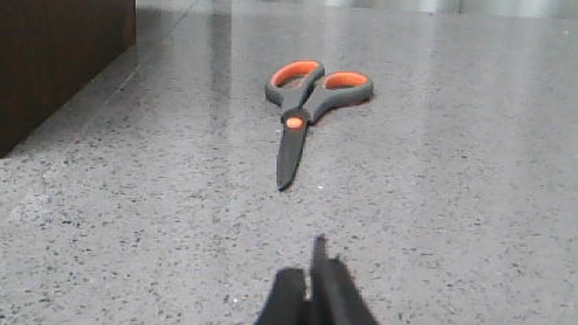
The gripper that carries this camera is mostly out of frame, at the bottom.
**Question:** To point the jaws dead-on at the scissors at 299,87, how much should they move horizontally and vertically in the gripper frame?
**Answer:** 0.01m left and 0.07m down

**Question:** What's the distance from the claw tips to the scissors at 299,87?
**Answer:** 0.38m

